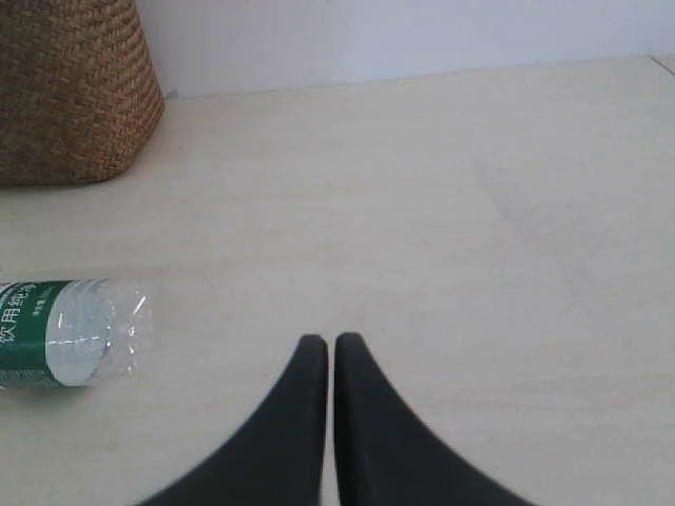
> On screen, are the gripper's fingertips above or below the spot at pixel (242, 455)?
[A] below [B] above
[B]
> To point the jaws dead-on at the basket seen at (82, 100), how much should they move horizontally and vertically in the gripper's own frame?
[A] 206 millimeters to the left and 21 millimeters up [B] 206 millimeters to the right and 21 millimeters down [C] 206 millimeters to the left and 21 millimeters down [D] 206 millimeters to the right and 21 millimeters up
[A]
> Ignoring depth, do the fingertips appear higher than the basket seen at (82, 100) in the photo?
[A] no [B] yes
[A]
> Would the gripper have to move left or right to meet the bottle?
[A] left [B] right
[A]
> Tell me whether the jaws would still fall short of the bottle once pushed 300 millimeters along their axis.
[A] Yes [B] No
[B]
